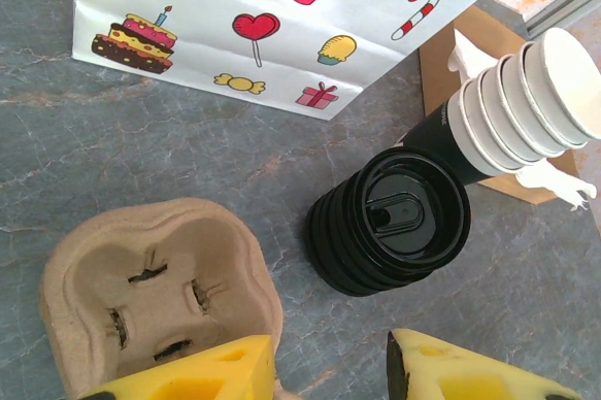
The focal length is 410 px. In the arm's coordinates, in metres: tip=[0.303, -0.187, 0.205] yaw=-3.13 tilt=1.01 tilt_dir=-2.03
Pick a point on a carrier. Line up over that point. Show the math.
Carrier: at (155, 284)
Going straight down, the gripper lands at: (146, 367)
Offset right in the picture ≈ -0.007 m, after correcting for the viewing angle (in raw pixels, the point is right of the landing spot)
Offset up in the picture ≈ 0.045 m
Picture right, in the arm's axes = (cos(yaw), sin(yaw)) = (cos(-3.13), sin(-3.13)) = (-1.000, -0.012)
Picture up, in the arm's axes = (-sin(yaw), cos(yaw)) = (0.012, -1.000)
Move = offset right · picture right + offset up · picture up = -0.007 · (-1.000, -0.012) + 0.045 · (0.012, -1.000) = (0.008, -0.045) m
New position = tip + move = (0.303, -0.187) + (0.008, -0.045) = (0.311, -0.232) m
Distance to move = √(0.008² + (-0.045)²) = 0.046 m
Lined up before the move (within 0.02 m)? 0.046 ≥ 0.02, so no
